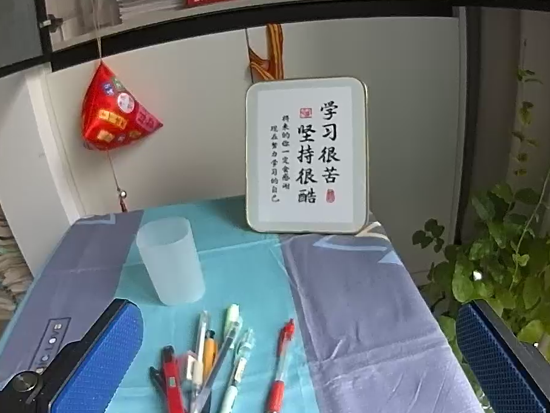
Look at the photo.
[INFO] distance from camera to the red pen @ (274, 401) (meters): 0.31
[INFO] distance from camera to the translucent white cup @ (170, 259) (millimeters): 417
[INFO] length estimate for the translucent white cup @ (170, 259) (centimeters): 11
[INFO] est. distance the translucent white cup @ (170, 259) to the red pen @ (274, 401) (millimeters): 205
